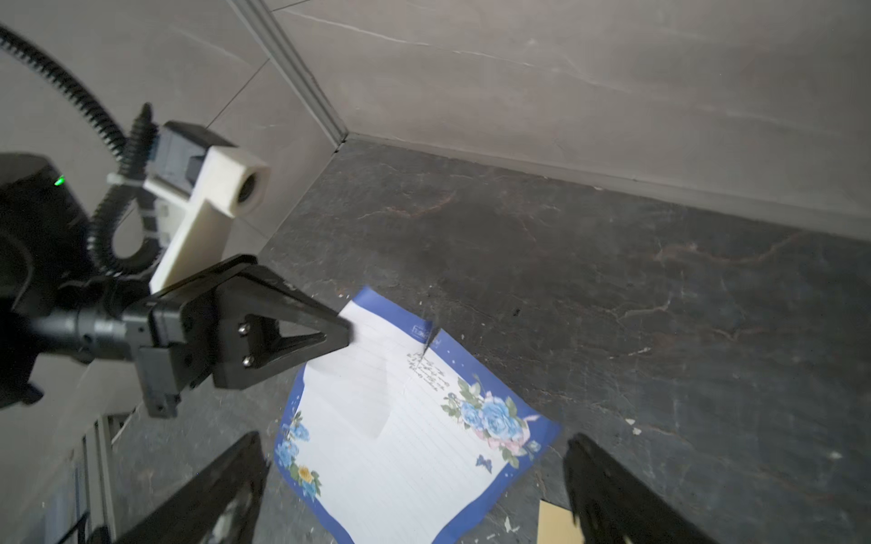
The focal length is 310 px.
forward end effector travel left to the blue-bordered sheet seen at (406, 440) (centimeters): 6.7
sideways offset of the blue-bordered sheet from fingertips (centimeters): left: 0.4
